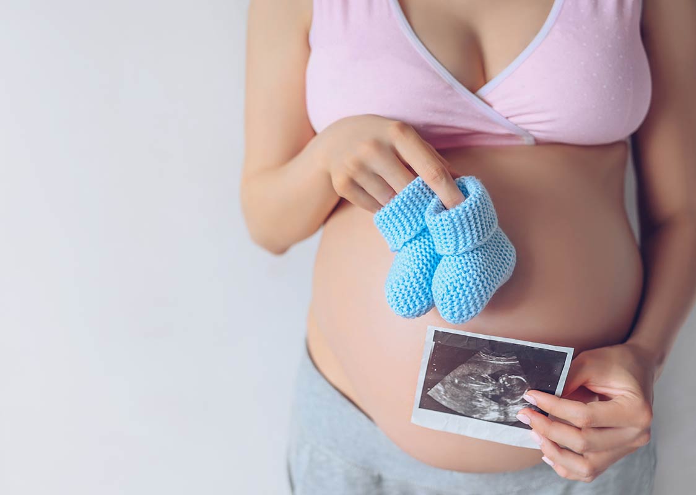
* **longest extent of the ultrasound photo at (483, 383):** 10.3 cm
* **required jaw opening for the pair of baby booties at (443, 252):** 9.9 cm
* **distance from camera to the pair of baby booties at (443, 252):** 60.3 cm
